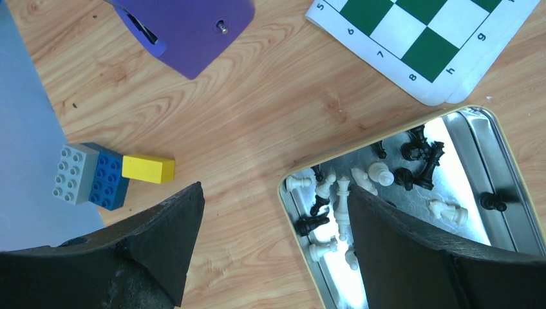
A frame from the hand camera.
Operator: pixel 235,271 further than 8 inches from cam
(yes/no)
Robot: Yes.
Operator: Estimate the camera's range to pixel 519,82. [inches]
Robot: 9.8 inches.
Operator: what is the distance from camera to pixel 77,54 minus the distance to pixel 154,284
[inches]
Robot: 9.8 inches.
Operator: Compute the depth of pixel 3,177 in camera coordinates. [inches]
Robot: 11.7 inches.
